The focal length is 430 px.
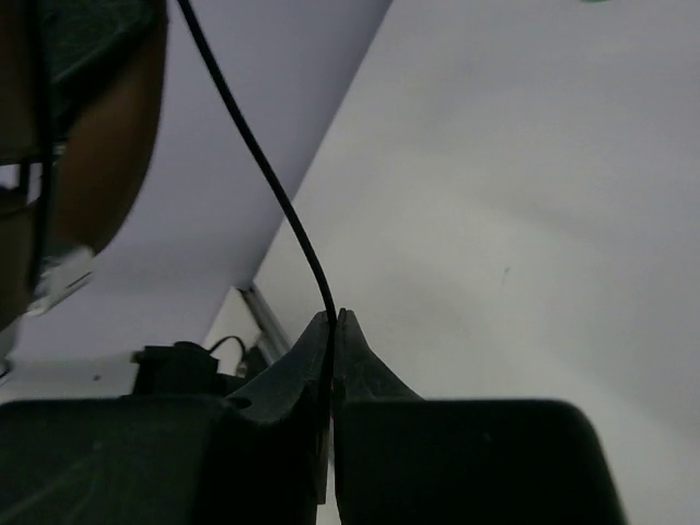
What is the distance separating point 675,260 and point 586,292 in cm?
4.7

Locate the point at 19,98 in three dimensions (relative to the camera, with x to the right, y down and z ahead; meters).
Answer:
(-0.130, -0.065, 0.167)

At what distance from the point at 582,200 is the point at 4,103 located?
0.997 ft

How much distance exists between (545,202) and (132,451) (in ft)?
1.028

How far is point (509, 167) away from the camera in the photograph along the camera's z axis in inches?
13.34

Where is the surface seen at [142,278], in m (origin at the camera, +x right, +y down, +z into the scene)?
(-0.332, 0.020, 0.681)

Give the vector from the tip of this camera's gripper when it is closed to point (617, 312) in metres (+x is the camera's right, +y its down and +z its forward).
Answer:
(0.152, 0.006, 0.087)

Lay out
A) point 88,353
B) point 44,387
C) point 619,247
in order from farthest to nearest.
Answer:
1. point 88,353
2. point 44,387
3. point 619,247

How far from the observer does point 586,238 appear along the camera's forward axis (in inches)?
10.47

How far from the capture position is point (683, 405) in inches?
7.82

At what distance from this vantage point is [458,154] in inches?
15.49

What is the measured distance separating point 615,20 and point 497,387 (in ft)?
0.890

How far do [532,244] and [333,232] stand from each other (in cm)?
28.7

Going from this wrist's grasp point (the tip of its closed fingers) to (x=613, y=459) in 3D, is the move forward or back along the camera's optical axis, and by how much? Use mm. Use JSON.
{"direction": "forward", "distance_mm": 65}

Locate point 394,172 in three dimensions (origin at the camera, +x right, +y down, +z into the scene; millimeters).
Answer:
(46, -102, 473)

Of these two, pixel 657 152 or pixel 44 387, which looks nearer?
pixel 657 152

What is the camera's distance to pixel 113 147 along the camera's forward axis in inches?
6.78

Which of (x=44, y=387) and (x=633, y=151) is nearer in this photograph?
(x=633, y=151)

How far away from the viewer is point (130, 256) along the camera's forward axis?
66.3cm

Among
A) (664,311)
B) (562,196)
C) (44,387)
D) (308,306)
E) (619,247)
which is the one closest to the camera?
(664,311)

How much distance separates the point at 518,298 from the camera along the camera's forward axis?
29.1cm

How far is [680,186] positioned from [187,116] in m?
0.603

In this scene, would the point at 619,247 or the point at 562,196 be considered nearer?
the point at 619,247

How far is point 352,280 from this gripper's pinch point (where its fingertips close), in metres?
0.318

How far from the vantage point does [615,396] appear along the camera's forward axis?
223mm

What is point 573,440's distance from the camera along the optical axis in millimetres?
31

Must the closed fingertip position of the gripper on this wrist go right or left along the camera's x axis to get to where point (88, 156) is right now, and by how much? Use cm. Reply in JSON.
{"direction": "left", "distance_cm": 10.1}
